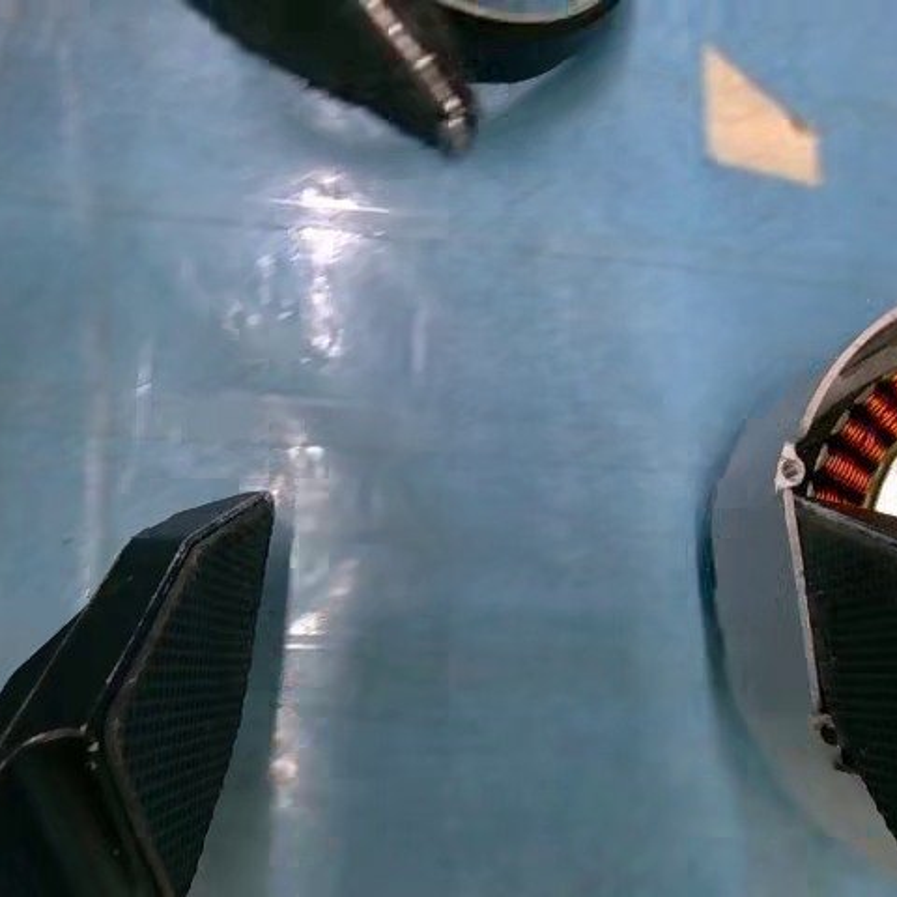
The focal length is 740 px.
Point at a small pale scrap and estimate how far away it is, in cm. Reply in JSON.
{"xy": [754, 135], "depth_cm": 15.6}
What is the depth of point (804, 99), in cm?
16.1
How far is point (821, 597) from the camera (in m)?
0.09
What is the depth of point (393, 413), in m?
0.13
